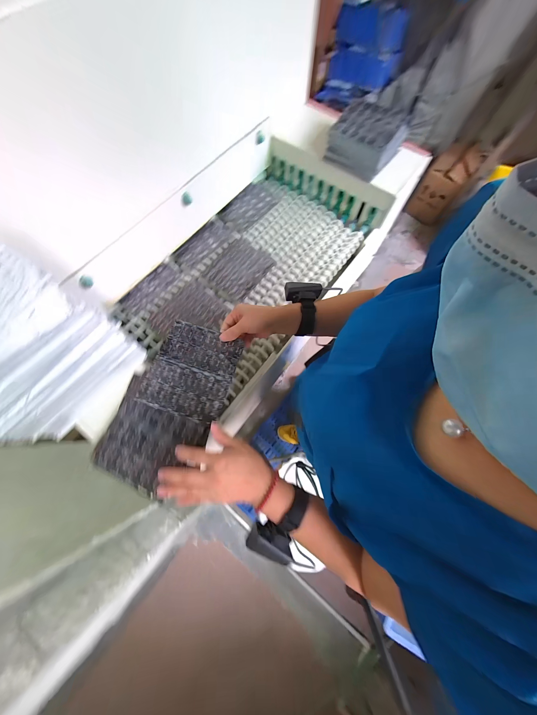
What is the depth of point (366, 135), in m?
0.593
